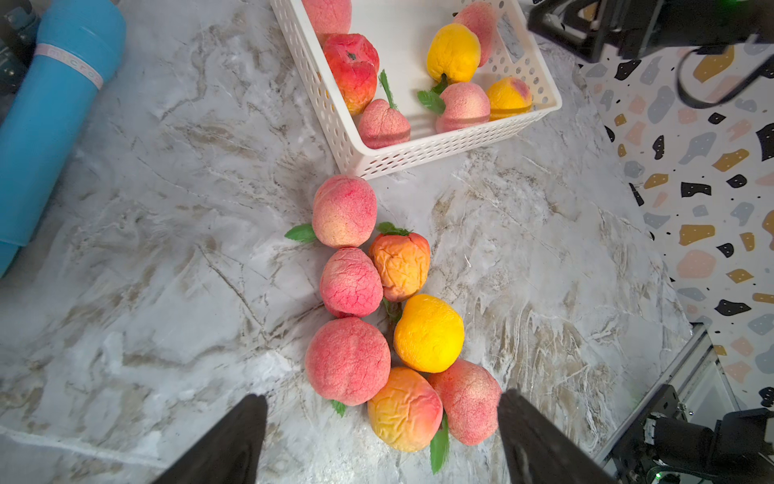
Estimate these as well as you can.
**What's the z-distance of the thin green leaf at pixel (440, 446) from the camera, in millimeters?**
~254 millimeters

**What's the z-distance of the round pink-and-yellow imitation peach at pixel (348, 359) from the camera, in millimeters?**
~216 millimeters

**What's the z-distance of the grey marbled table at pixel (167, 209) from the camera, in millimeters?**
~244 millimeters

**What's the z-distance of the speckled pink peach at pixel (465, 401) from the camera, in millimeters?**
~245 millimeters

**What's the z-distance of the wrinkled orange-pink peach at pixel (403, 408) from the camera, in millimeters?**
~230 millimeters

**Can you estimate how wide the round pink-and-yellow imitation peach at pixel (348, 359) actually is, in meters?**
~0.069 meters

